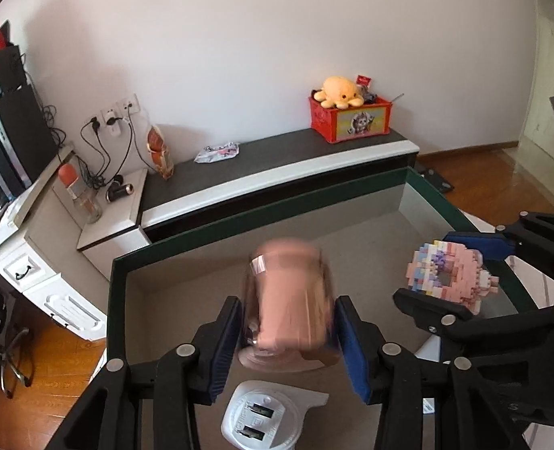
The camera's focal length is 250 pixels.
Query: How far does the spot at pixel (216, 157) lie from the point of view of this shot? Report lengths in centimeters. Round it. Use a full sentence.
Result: The z-distance from the camera to the spot at pixel (216, 157) is 100cm.
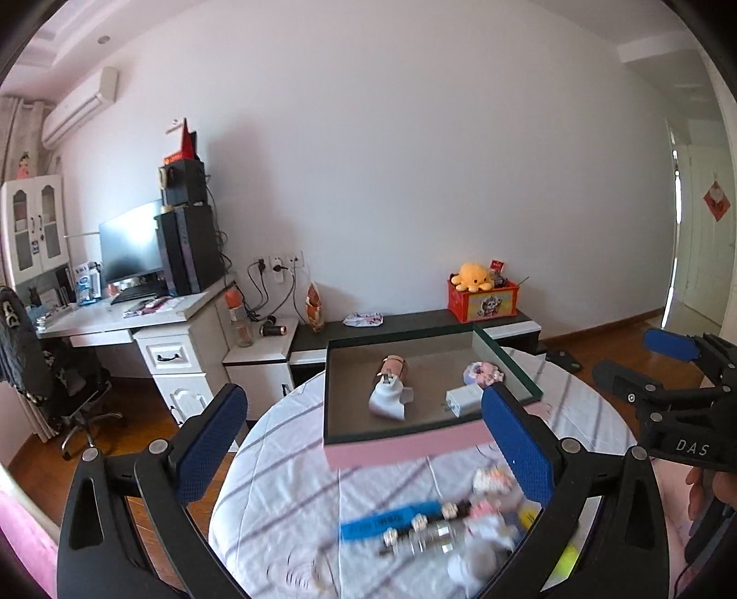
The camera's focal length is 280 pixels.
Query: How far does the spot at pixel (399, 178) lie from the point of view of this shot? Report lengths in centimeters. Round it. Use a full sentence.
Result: The z-distance from the camera to the spot at pixel (399, 178) is 127cm.
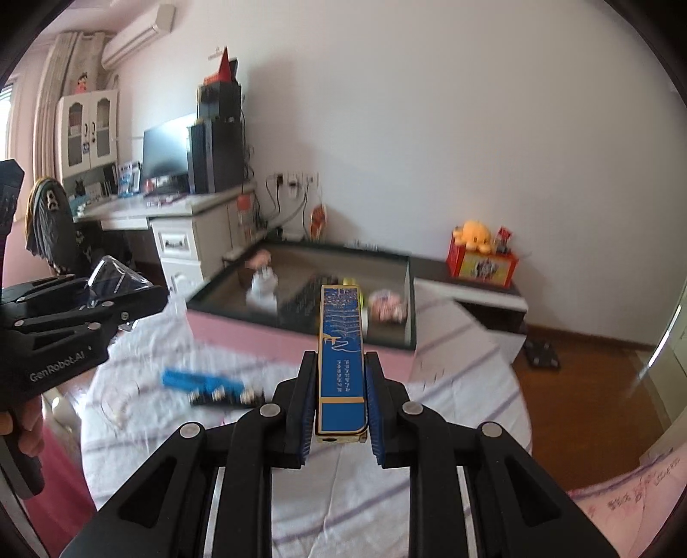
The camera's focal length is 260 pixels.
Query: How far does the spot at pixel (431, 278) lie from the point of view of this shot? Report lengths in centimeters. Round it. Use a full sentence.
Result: The z-distance from the camera to the spot at pixel (431, 278) is 115cm.
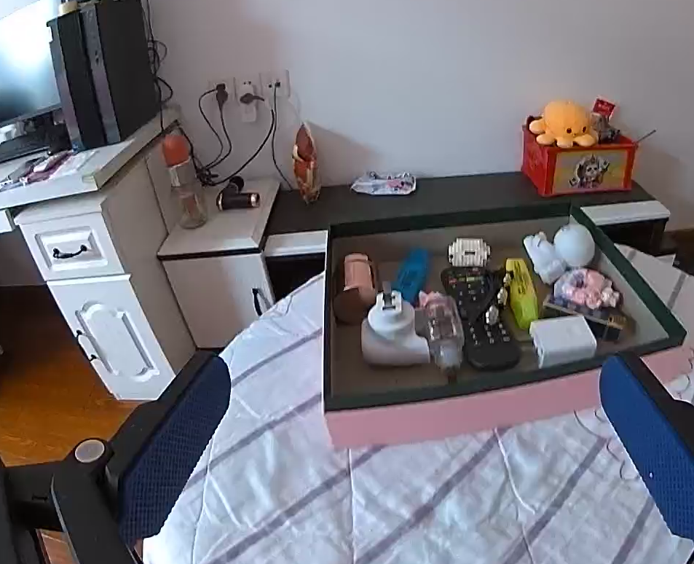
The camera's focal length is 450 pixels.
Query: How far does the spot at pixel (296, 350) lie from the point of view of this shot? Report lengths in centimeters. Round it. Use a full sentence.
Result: The z-distance from the camera to the spot at pixel (296, 350) is 40cm.
